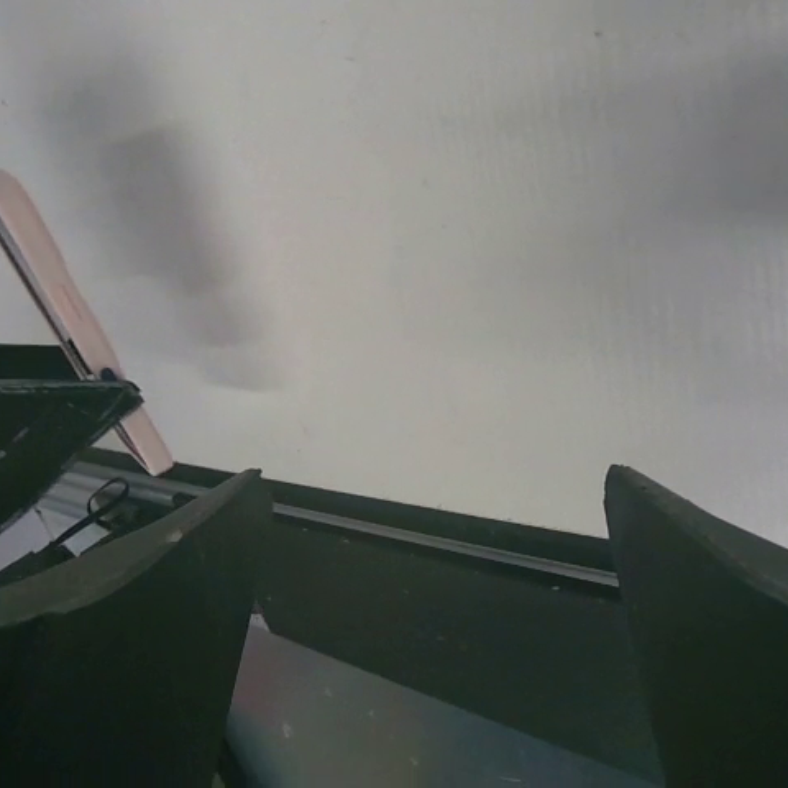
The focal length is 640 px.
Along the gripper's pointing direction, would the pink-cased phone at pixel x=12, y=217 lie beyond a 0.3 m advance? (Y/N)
N

